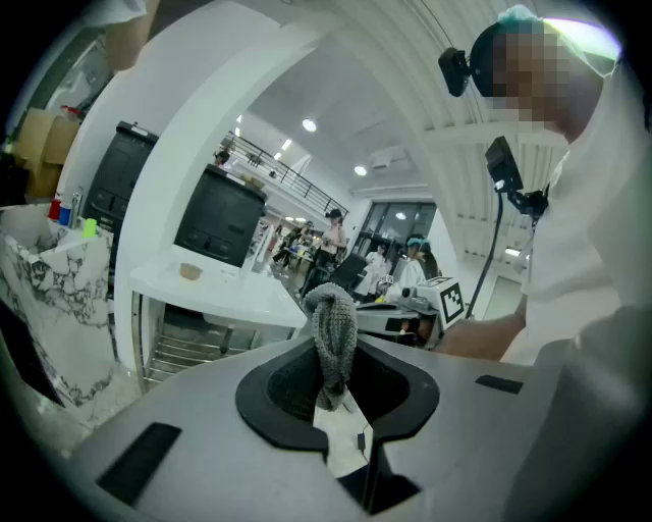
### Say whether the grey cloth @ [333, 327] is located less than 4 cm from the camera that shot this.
No

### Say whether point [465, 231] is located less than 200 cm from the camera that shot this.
No

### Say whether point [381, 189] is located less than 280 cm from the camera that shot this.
No

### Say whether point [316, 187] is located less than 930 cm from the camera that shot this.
Yes

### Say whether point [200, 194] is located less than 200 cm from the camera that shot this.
Yes

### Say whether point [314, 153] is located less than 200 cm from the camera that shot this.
No

